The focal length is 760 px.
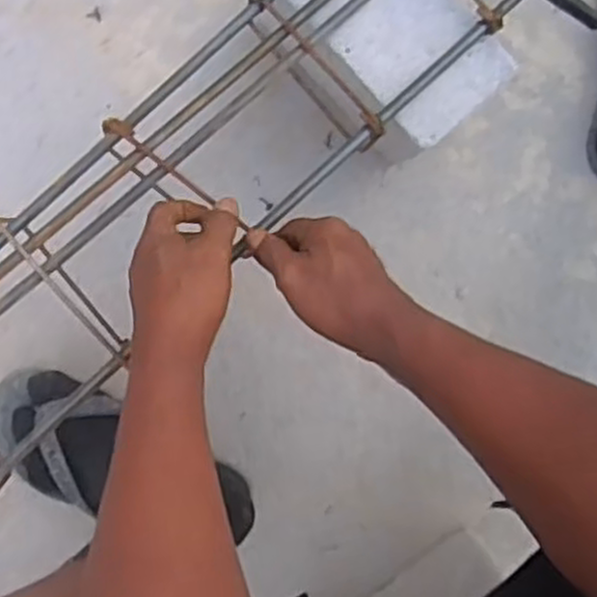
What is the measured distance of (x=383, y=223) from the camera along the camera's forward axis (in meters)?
0.764

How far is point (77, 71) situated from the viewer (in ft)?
2.339

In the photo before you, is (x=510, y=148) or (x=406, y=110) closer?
(x=406, y=110)

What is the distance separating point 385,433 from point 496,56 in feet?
1.252

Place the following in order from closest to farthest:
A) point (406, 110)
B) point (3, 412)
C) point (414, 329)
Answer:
point (414, 329) < point (406, 110) < point (3, 412)

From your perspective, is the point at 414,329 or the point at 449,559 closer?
the point at 414,329

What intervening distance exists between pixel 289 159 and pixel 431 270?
18.0cm

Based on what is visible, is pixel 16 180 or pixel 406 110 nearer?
pixel 406 110

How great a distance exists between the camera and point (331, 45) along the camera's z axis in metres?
0.568

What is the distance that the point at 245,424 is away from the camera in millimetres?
772

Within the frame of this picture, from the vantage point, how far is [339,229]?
493 mm

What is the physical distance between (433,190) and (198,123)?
0.976 ft

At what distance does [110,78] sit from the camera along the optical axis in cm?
71.5

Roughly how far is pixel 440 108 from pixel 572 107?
25.8cm

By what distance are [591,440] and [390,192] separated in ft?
1.436

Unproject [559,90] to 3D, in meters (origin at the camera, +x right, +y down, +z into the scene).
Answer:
(0.265, -0.212, 0.757)

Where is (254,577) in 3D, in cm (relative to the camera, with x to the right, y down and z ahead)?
(-4.3, 26.0, 76.4)

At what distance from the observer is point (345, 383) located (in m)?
0.774

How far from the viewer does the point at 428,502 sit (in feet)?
2.524

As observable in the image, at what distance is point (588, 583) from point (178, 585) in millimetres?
186

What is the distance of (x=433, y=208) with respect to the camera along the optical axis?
76.3 centimetres

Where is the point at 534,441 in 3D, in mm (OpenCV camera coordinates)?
(113, 66, 379)

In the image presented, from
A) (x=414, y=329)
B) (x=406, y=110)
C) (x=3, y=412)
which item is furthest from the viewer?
(x=3, y=412)
